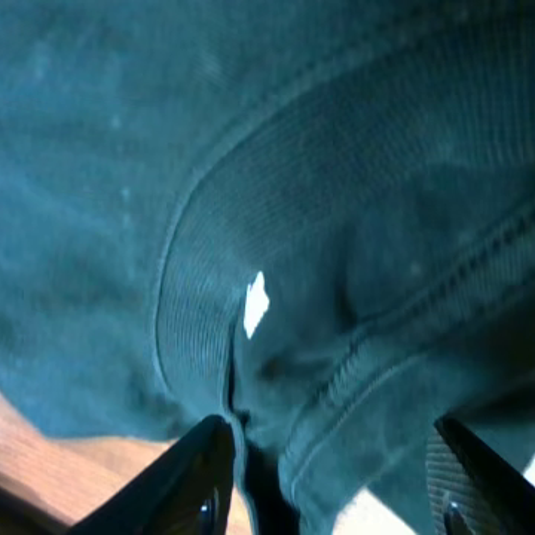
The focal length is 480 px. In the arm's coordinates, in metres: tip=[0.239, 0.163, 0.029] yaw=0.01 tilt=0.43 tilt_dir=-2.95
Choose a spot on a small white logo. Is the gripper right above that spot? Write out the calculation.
Small white logo: pixel (259, 302)
Spot straight below the gripper: (368, 372)
Offset right in the picture ≈ -0.026 m
Offset up in the picture ≈ 0.015 m
Picture right, in the arm's axes = (cos(yaw), sin(yaw)) = (cos(0.01), sin(0.01)) = (1.000, 0.010)
Picture up, in the arm's axes = (-sin(yaw), cos(yaw)) = (-0.010, 1.000)
Move = offset right * picture right + offset up * picture up = -0.026 * (1.000, 0.010) + 0.015 * (-0.010, 1.000) = (-0.026, 0.015) m
New position = tip + move = (0.239, 0.163) + (-0.026, 0.015) = (0.213, 0.178) m
Length of the move = sqrt((-0.026)^2 + 0.015^2) = 0.030 m
Lined up (within 0.02 m)? 0.030 >= 0.02, so no
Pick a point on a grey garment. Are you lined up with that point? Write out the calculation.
Grey garment: pixel (513, 232)
Spot straight below the gripper: (368, 372)
Offset right in the picture ≈ 0.025 m
Offset up in the picture ≈ 0.038 m
Picture right, in the arm's axes = (cos(yaw), sin(yaw)) = (cos(0.01), sin(0.01)) = (1.000, 0.010)
Picture up, in the arm's axes = (-sin(yaw), cos(yaw)) = (-0.010, 1.000)
Move = offset right * picture right + offset up * picture up = 0.025 * (1.000, 0.010) + 0.038 * (-0.010, 1.000) = (0.025, 0.038) m
New position = tip + move = (0.239, 0.163) + (0.025, 0.038) = (0.264, 0.201) m
Length of the move = sqrt(0.025^2 + 0.038^2) = 0.045 m
Lined up (within 0.02 m)? 0.045 >= 0.02, so no
